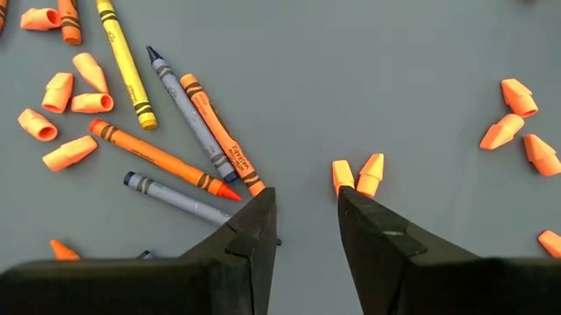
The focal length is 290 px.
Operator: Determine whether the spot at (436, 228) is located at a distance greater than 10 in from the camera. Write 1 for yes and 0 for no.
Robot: 0
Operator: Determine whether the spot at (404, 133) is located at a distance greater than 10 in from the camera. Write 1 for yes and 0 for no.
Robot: 0
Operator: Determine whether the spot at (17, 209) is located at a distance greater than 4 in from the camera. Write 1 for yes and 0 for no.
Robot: 1
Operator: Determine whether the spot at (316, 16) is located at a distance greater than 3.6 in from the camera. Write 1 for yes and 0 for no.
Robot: 1
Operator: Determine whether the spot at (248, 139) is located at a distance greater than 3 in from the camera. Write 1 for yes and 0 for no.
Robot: 1
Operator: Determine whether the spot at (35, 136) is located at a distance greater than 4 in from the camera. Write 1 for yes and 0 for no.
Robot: 1
